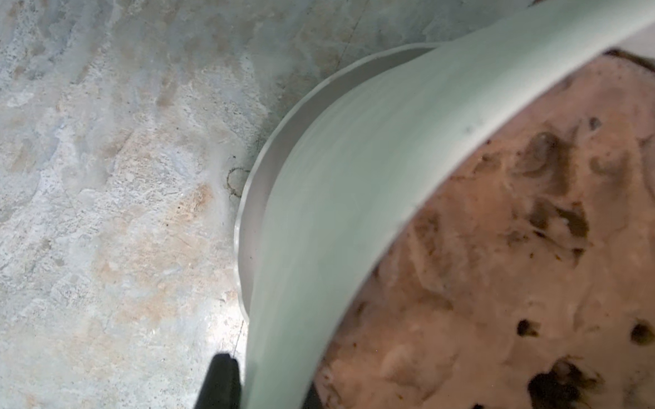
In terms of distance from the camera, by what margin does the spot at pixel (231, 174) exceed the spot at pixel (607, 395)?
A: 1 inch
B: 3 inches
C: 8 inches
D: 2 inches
B
